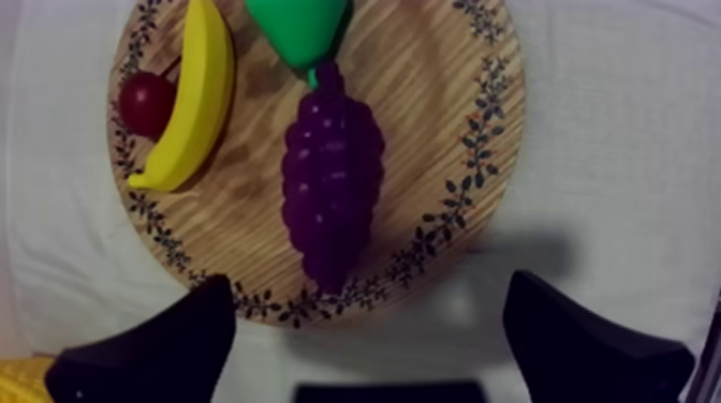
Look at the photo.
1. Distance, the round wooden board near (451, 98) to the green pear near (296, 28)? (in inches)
Around 4.1 inches
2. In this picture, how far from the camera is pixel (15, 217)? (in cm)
Around 37.1 centimetres
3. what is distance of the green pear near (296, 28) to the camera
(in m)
Around 0.229 metres
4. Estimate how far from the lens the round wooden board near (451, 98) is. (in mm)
Around 249 millimetres
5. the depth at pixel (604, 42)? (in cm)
Around 22.7 centimetres
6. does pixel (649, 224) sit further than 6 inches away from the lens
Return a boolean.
True
